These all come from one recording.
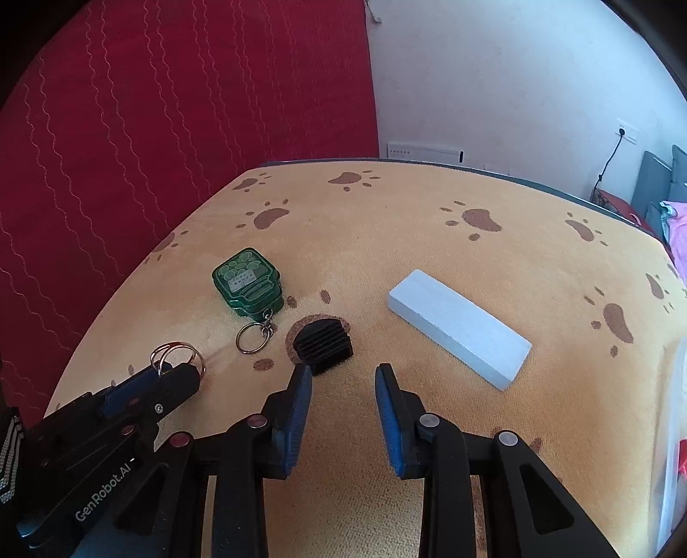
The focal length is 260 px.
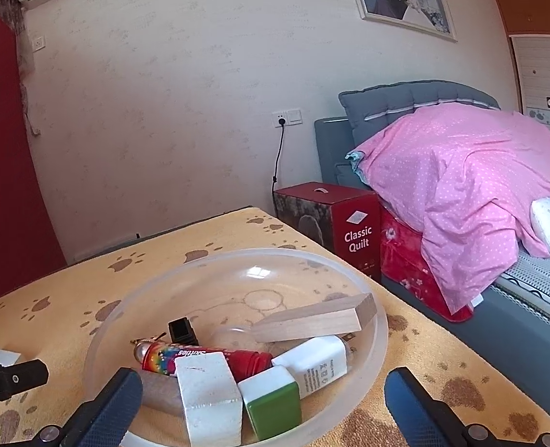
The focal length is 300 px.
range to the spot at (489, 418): 117mm
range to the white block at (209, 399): 124mm
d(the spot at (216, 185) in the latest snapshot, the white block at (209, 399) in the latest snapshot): 1521mm
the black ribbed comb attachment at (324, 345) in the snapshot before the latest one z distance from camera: 147mm
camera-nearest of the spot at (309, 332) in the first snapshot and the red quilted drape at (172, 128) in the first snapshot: the spot at (309, 332) in the first snapshot
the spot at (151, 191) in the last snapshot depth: 1481mm
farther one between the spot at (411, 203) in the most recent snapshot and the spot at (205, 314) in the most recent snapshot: the spot at (411, 203) in the most recent snapshot
